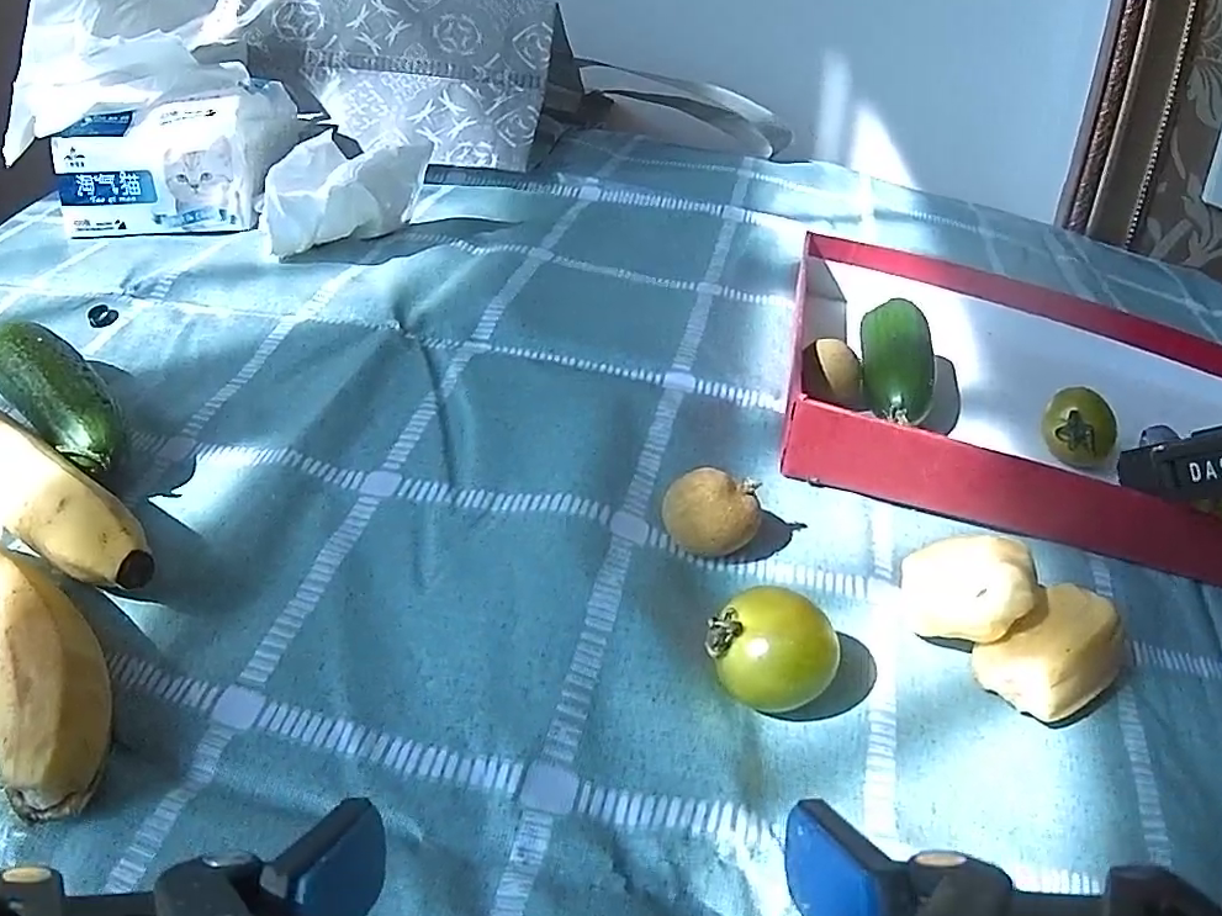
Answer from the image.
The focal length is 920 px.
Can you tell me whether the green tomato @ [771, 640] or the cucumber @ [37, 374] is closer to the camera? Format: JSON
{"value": "green tomato"}

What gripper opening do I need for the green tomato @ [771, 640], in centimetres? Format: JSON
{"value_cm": 3.4}

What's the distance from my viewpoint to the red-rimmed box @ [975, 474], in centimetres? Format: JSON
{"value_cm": 30.9}

